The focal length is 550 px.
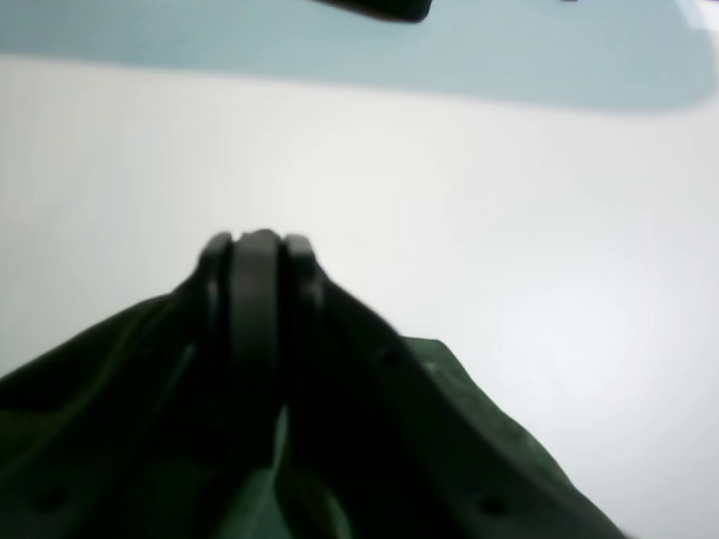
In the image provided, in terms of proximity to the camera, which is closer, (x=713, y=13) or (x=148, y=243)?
(x=148, y=243)

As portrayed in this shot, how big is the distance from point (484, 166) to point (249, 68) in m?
0.140

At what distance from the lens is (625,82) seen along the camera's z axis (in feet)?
1.232

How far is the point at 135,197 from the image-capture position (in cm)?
25.1

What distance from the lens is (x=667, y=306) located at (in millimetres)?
299

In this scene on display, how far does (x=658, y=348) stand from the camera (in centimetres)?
28.6

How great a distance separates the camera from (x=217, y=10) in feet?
1.058

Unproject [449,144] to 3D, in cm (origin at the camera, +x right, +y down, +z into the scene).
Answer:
(4.7, -6.8, 31.5)

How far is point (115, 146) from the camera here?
0.858 ft

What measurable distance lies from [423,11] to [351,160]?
0.401ft

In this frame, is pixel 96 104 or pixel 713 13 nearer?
pixel 96 104

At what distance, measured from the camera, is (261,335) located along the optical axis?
0.310 ft

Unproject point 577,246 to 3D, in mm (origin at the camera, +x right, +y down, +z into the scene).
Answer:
(110, -11, 304)

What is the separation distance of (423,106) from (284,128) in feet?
0.272

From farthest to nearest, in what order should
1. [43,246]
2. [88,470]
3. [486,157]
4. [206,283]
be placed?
[486,157] > [43,246] > [206,283] > [88,470]

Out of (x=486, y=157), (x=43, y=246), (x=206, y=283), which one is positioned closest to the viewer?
(x=206, y=283)

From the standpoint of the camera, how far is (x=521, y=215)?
304mm

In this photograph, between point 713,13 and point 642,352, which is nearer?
point 642,352

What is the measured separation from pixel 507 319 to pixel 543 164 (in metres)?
0.102

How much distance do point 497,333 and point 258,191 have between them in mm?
132

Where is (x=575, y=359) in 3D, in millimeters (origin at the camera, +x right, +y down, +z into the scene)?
(98, 42, 271)

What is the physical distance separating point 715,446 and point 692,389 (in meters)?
0.027

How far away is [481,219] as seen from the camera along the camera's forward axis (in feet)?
0.972
